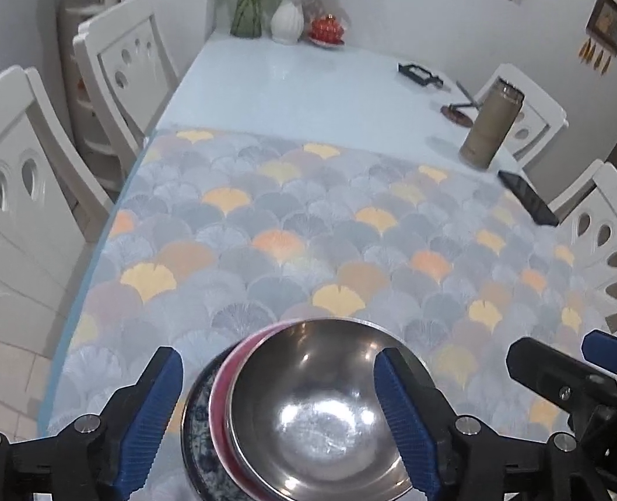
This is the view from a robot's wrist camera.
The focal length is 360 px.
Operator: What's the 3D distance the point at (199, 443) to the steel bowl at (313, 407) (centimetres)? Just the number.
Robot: 9.9
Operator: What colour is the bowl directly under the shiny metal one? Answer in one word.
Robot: Pink
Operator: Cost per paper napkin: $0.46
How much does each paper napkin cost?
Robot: Each paper napkin costs $0.46.
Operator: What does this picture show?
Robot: A gripper is held over a dining table with nested bowls on a patterned covering, with white chairs around it and a few items towards the far end.
